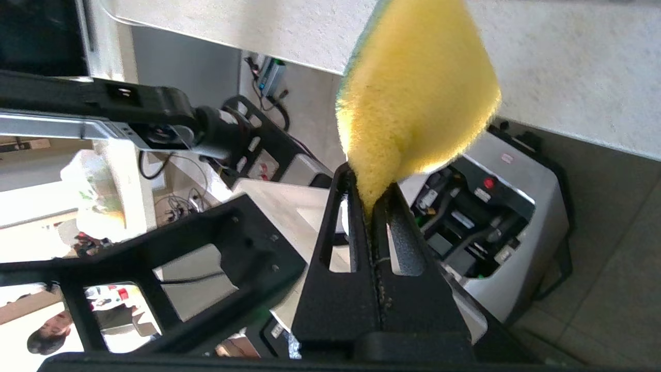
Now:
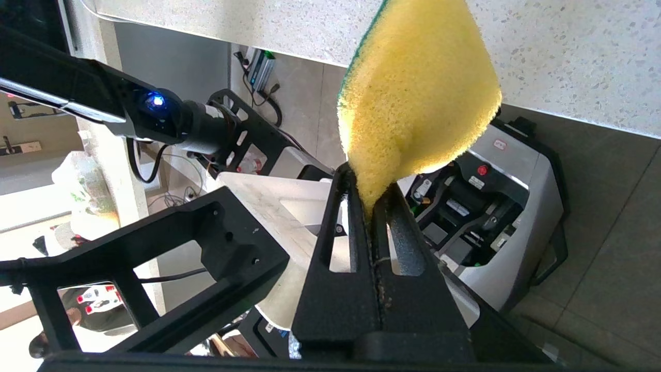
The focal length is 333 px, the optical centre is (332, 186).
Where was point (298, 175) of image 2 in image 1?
[310, 183]
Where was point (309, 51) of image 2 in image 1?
[325, 63]
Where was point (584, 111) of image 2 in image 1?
[598, 133]
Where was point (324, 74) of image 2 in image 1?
[332, 82]
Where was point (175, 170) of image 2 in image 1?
[180, 171]
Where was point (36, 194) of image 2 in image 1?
[42, 190]
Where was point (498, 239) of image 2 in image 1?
[502, 252]
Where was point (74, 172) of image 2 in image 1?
[83, 170]
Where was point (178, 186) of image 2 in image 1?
[183, 187]
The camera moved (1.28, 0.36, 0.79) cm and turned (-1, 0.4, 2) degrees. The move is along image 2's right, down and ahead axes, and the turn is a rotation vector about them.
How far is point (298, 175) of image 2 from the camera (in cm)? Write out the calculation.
Same point in image 1: (310, 183)
Lens distortion: small
Corrected for the turn = (310, 183) rotated by (1, -0.4, -2) degrees = (307, 178)
Parallax in x = 307 − 298 = 9 px, too small to triangulate
Depth by eye ≈ 51.6 cm
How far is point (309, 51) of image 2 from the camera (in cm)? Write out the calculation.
Same point in image 1: (325, 63)
Lens distortion: small
Corrected for the turn = (325, 63) rotated by (1, -0.4, -2) degrees = (318, 57)
Parallax in x = 318 − 309 = 9 px, too small to triangulate
Depth by eye ≈ 43.4 cm
